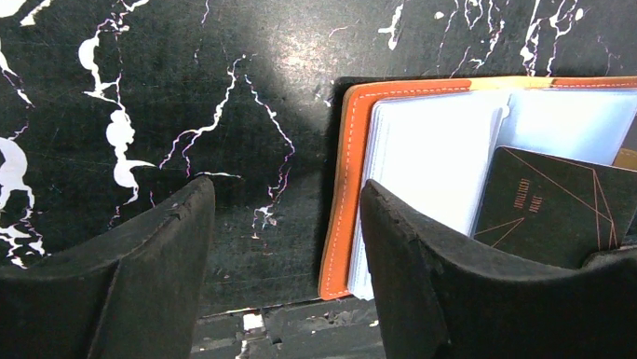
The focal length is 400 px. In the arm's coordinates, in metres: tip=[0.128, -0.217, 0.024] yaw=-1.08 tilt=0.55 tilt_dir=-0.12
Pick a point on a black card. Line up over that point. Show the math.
Black card: at (561, 202)
Spot straight below the gripper: (277, 174)
Offset right in the image ≈ 0.112 m
Offset up in the image ≈ -0.015 m
Image right, in the arm's axes = (cos(yaw), sin(yaw)) = (cos(-1.08), sin(-1.08)) = (0.471, -0.882)
Image up, in the arm's axes = (-sin(yaw), cos(yaw)) = (0.882, 0.471)
Move = offset right · image right + offset up · image up = 0.112 · (0.471, -0.882) + (-0.015) · (0.882, 0.471) = (0.040, -0.106) m
Goal = tip + move = (0.128, -0.217) + (0.040, -0.106) = (0.168, -0.323) m
Length of the move = √(0.040² + (-0.106)²) = 0.113 m
Lined up already (within 0.02 m)? 0.113 ≥ 0.02, so no
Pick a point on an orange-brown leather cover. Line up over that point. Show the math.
Orange-brown leather cover: at (363, 93)
Spot straight below the gripper: (277, 174)
Offset right in the image ≈ 0.031 m
Offset up in the image ≈ 0.032 m
Image right, in the arm's axes = (cos(yaw), sin(yaw)) = (cos(-1.08), sin(-1.08)) = (0.471, -0.882)
Image up, in the arm's axes = (-sin(yaw), cos(yaw)) = (0.882, 0.471)
Move = offset right · image right + offset up · image up = 0.031 · (0.471, -0.882) + 0.032 · (0.882, 0.471) = (0.043, -0.012) m
Goal = tip + move = (0.128, -0.217) + (0.043, -0.012) = (0.171, -0.229) m
Length of the move = √(0.043² + (-0.012)²) = 0.045 m
Lined up already (within 0.02 m)? 0.045 ≥ 0.02, so no
